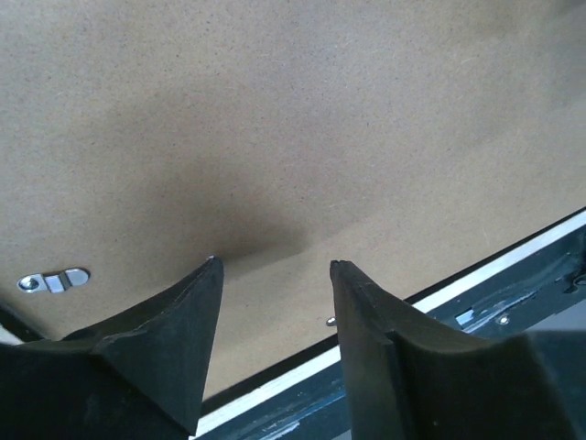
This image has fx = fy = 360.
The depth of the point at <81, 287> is 13.9 centimetres.
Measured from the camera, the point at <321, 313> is 19.5 centimetres away.
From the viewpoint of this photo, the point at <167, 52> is 10.6 centimetres away.
